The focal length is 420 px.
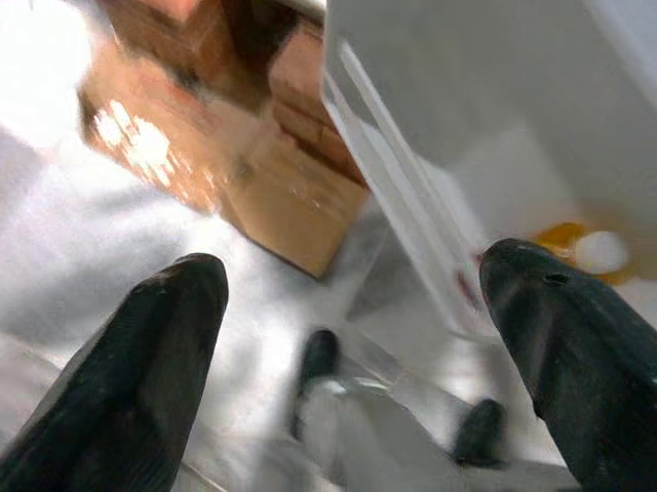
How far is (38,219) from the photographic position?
0.74 metres

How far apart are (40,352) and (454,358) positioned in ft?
2.36

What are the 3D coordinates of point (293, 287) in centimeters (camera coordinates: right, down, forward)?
(-7.0, 7.2, 74.9)

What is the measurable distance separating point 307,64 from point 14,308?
2.124 ft

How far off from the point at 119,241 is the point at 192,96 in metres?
0.30

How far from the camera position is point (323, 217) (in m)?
0.76

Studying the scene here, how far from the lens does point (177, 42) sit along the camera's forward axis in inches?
27.45

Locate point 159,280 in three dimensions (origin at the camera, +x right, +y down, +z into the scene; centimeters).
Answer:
(-3.2, 0.6, 7.7)

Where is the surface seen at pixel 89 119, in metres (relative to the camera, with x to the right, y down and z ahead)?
(-0.456, -0.242, 0.778)

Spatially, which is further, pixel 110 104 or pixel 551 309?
pixel 110 104

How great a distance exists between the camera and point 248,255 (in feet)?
2.48

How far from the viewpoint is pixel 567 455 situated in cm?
7.1

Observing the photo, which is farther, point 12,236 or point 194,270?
point 12,236

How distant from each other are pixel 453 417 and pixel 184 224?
586 millimetres

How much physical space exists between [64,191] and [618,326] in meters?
0.88

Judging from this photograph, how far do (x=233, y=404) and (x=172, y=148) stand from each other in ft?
1.57

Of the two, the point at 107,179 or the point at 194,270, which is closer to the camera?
the point at 194,270

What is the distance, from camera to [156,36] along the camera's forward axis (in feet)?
2.35

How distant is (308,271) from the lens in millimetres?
727

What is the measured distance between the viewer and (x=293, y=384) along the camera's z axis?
0.72 metres

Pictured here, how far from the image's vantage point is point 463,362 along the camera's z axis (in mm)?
739
